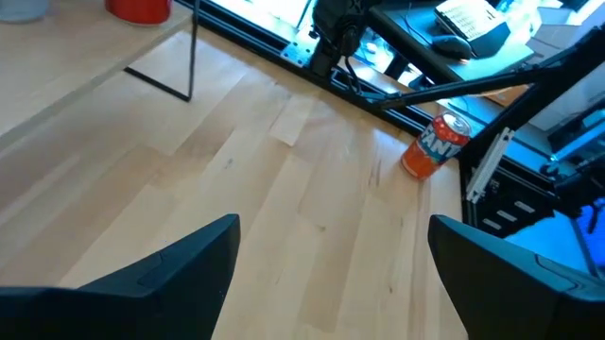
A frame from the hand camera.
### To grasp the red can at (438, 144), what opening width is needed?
around 59 mm

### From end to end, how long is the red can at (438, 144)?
around 124 mm

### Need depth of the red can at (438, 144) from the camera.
around 499 mm

